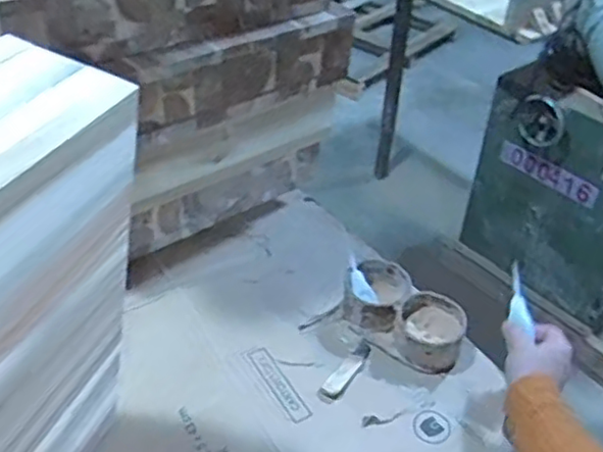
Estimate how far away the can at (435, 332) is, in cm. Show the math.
Edges: (430, 291), (430, 373)
True span: about 9.9 cm
Span in the image = 373 - 291 = 82 px
Focal length: about 670 px
Depth = focal length * true span / span in the image = 670 * 9.9 / 82 = 80.9 cm
